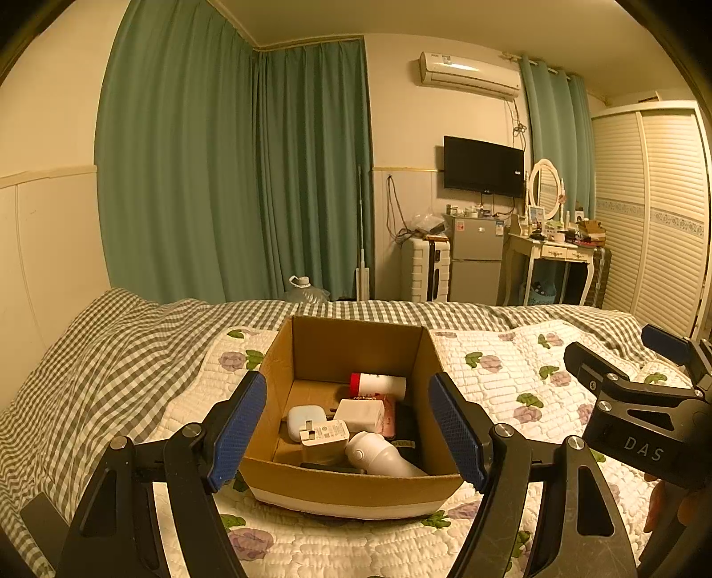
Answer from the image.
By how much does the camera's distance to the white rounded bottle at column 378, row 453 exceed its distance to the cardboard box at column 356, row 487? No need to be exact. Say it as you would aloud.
seven centimetres
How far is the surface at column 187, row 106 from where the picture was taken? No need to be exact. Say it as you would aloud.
ninety-six centimetres
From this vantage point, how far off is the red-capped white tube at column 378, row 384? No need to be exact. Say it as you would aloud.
thirty-five centimetres
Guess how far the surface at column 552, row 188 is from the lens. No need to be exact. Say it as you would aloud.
one hundred sixty-nine centimetres
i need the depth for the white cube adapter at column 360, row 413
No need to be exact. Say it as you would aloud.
twenty-nine centimetres
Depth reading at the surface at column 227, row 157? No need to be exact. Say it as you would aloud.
one hundred forty-seven centimetres
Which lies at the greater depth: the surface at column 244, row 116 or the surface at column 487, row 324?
the surface at column 244, row 116
